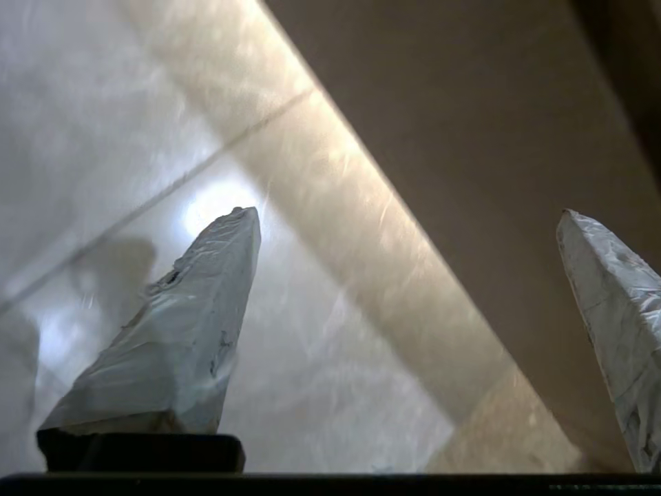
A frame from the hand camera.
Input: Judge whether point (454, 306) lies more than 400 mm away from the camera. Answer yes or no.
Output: yes
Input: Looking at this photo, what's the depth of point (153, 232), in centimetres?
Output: 54.5 cm
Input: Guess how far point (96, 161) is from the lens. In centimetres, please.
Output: 52.8 cm
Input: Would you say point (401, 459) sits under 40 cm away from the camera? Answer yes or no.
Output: no
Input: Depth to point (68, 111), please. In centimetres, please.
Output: 51.9 cm
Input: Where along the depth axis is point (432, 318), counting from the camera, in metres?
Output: 0.647 m
